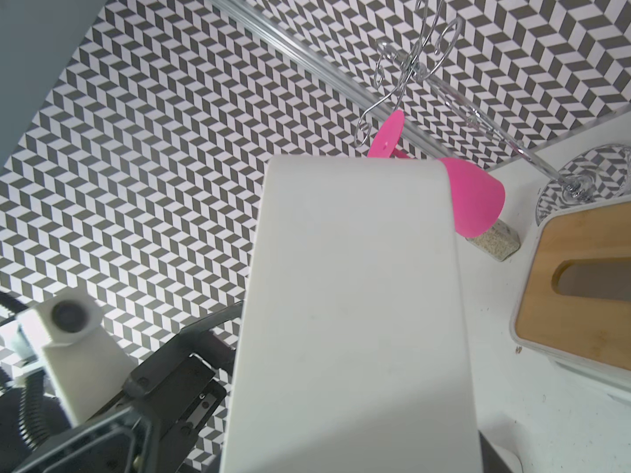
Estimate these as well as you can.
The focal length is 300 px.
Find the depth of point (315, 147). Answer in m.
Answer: Depth: 0.736 m.
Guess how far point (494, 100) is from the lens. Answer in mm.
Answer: That's 580 mm.
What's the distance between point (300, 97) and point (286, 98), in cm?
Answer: Best guess: 3.2 cm.
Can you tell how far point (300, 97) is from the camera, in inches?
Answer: Its depth is about 28.8 in.
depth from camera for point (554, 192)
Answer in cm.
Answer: Its depth is about 42.9 cm.
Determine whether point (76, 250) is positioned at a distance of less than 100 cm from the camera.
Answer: yes
